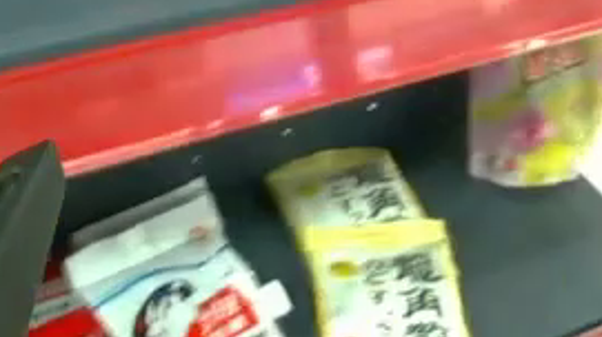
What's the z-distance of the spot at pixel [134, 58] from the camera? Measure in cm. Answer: It's roughly 25.8cm from the lens.
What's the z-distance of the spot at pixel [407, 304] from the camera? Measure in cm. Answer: It's roughly 63.8cm from the lens.
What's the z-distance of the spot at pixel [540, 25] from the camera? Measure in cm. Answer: It's roughly 31.3cm from the lens.
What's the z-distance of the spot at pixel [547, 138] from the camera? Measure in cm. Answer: It's roughly 74.4cm from the lens.
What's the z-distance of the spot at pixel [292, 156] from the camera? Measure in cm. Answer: It's roughly 77.2cm from the lens.
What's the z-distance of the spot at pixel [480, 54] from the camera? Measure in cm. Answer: It's roughly 30.7cm from the lens.
